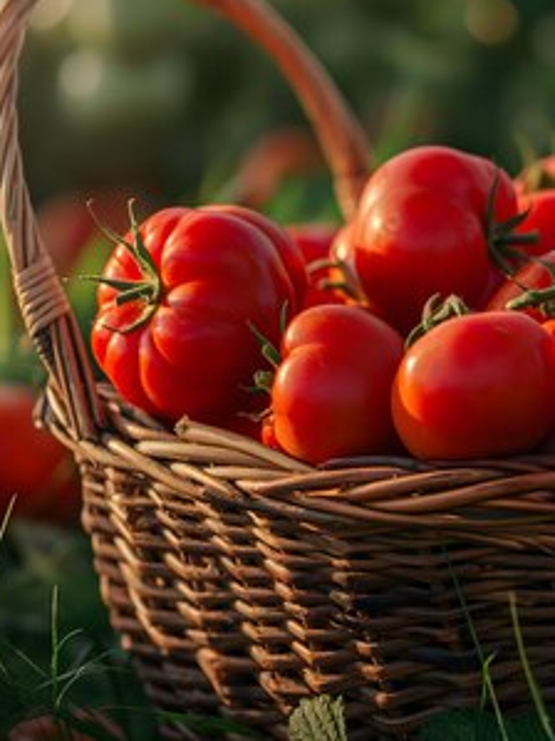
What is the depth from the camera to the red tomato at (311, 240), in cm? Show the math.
Edges: (285, 229), (338, 229)
Actual size parallel to the image plane ~ 2.1 cm
Size in the image = 338 - 285 = 53 px
Focal length ~ 3530 px
Depth = focal length * actual size / size in the image = 3530 * 2.1 / 53 = 139.9 cm
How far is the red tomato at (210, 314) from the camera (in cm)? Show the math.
Edges: (210, 205), (210, 423)
Actual size parallel to the image plane ~ 7.6 cm
Size in the image = 423 - 205 = 218 px
Depth = focal length * actual size / size in the image = 3530 * 7.6 / 218 = 123.1 cm
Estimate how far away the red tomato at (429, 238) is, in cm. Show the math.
Edges: (406, 150), (406, 331)
Actual size parallel to the image plane ~ 6.5 cm
Size in the image = 331 - 150 = 181 px
Depth = focal length * actual size / size in the image = 3530 * 6.5 / 181 = 126.8 cm
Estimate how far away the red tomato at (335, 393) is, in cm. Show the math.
Edges: (333, 304), (333, 460)
Actual size parallel to the image plane ~ 5.2 cm
Size in the image = 460 - 304 = 156 px
Depth = focal length * actual size / size in the image = 3530 * 5.2 / 156 = 117.7 cm
